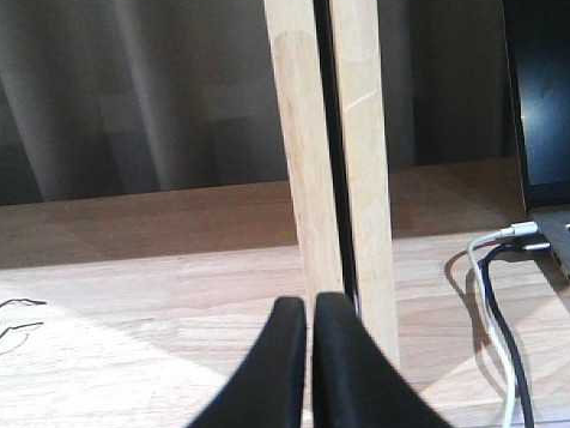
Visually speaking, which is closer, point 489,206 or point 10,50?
point 489,206

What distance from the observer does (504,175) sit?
53.3 centimetres

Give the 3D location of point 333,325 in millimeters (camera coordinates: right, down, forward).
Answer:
(8, 19, 100)

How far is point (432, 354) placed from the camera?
0.345 metres

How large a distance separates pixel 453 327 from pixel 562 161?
170 mm

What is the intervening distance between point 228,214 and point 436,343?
0.804ft

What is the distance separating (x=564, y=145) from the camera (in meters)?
0.439

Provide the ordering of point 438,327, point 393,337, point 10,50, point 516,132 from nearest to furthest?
point 393,337, point 438,327, point 516,132, point 10,50

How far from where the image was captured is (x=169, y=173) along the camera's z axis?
662mm

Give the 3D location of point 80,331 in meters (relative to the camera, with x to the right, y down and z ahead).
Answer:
(-0.136, 0.078, 0.410)

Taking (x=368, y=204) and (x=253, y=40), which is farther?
(x=253, y=40)

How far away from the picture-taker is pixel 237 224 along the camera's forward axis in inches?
20.32

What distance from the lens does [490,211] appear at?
478 mm

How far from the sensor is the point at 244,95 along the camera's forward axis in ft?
2.137

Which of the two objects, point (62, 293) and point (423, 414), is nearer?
point (423, 414)

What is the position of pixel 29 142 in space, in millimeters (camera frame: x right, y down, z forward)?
(-262, -74, 622)

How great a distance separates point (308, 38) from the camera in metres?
0.222

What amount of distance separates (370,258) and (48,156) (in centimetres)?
47.4

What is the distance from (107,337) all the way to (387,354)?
0.193 meters

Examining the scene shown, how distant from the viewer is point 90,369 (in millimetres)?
374

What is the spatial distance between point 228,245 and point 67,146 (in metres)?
0.276

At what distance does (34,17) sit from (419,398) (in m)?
0.621

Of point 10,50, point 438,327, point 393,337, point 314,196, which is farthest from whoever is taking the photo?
point 10,50
